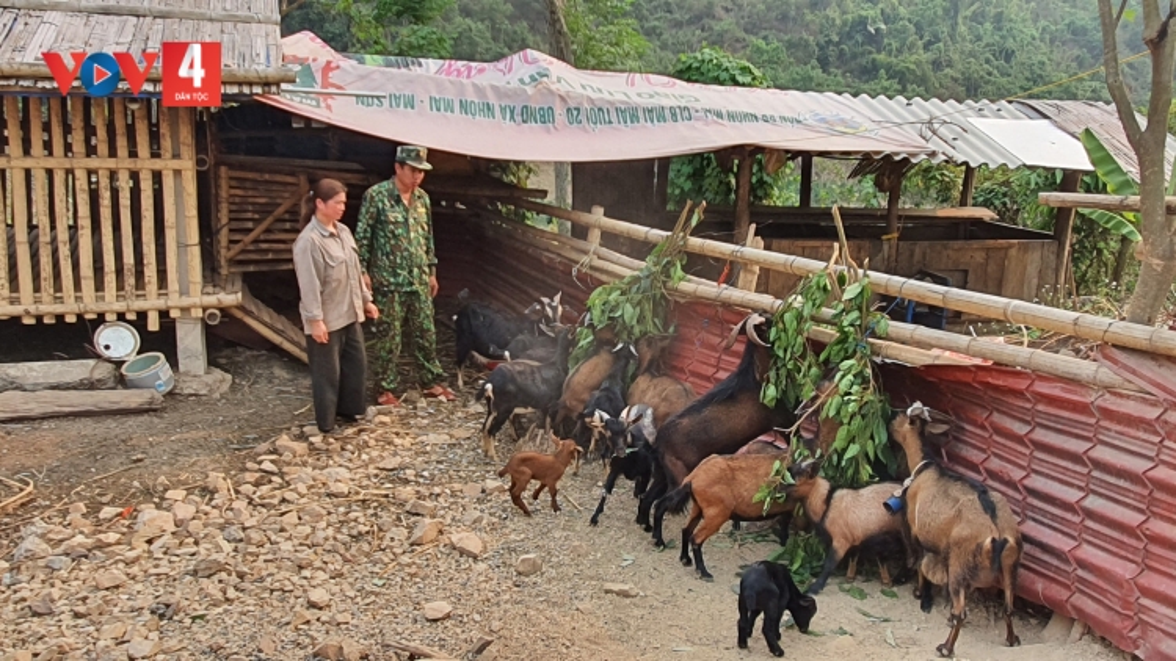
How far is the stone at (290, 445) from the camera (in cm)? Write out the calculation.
Edges: (275, 441), (308, 453)
Physical size ~ 23.2 cm
Apparent size = sqrt((308 - 275)**2 + (453 - 441)**2) = 35 px
Focal length ~ 920 px
Distance from the camera = focal length * physical size / apparent size = 920 * 23.2 / 35 = 609.8 cm
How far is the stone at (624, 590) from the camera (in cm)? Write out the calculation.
Edges: (602, 587), (640, 592)
Physical size ~ 18.9 cm
Apparent size = sqrt((640 - 602)**2 + (592 - 587)**2) = 38 px
Distance from the camera = focal length * physical size / apparent size = 920 * 18.9 / 38 = 457.6 cm
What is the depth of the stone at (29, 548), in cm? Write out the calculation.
Edges: (13, 553), (51, 548)
Physical size ~ 19.6 cm
Apparent size = sqrt((51 - 13)**2 + (553 - 548)**2) = 38 px
Distance from the camera = focal length * physical size / apparent size = 920 * 19.6 / 38 = 474.5 cm
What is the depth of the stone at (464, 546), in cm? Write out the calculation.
Edges: (449, 536), (484, 550)
Physical size ~ 20.2 cm
Apparent size = sqrt((484 - 449)**2 + (550 - 536)**2) = 38 px
Distance from the camera = focal length * physical size / apparent size = 920 * 20.2 / 38 = 489.1 cm
